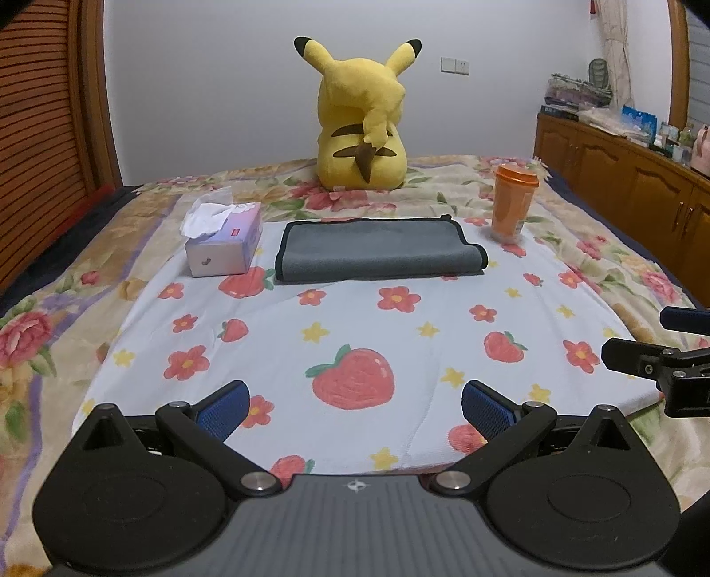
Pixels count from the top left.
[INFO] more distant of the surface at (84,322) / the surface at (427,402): The surface at (84,322).
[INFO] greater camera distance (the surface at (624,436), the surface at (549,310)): The surface at (549,310).
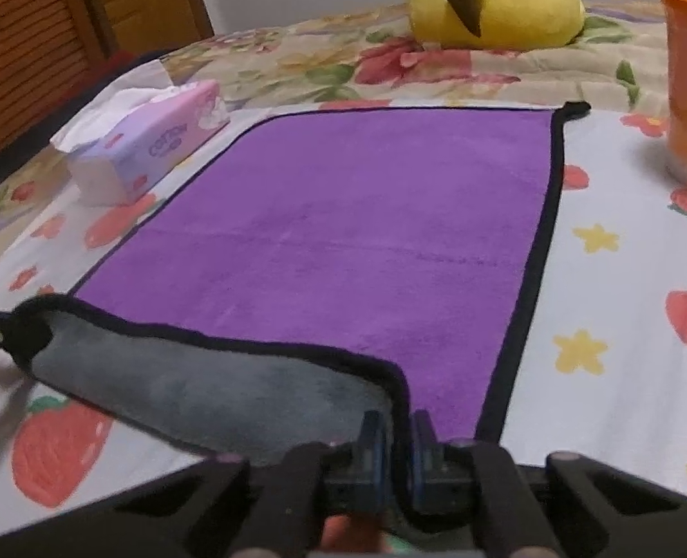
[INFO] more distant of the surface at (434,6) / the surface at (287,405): The surface at (434,6).
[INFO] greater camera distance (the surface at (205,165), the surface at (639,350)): The surface at (205,165).
